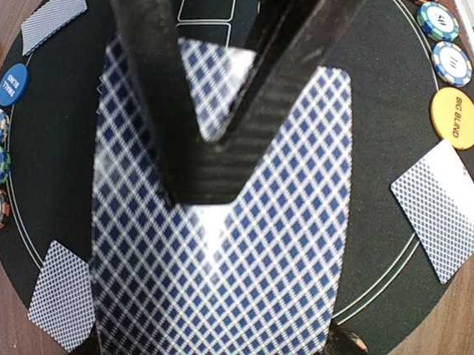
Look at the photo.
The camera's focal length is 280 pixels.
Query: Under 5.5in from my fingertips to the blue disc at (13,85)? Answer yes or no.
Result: no
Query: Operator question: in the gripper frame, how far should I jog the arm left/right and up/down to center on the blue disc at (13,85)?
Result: 8.4in left, then 2.6in up
